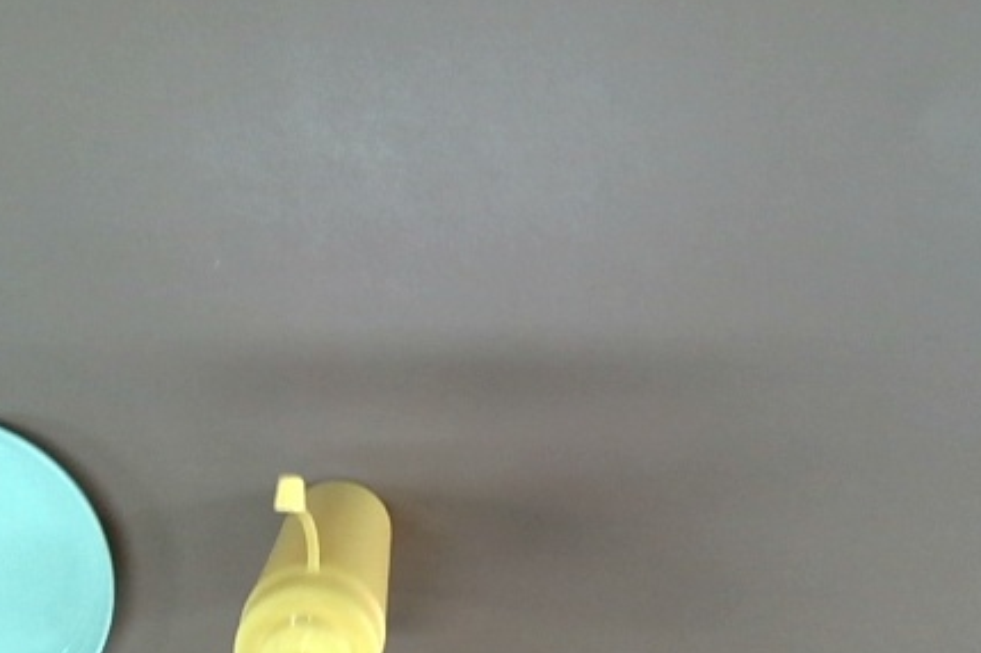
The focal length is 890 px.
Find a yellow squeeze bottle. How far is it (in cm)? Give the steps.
Position in the image: (313, 622)
Endpoints: (256, 586), (384, 621)
Apparent size = sqrt((384 - 256)**2 + (621 - 586)**2) = 133 px
Physical size ~ 5.7 cm
Depth = focal length * physical size / apparent size = 890 * 5.7 / 133 = 38.1 cm
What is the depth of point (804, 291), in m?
0.504
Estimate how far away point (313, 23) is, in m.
0.482
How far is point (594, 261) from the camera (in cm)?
50.2
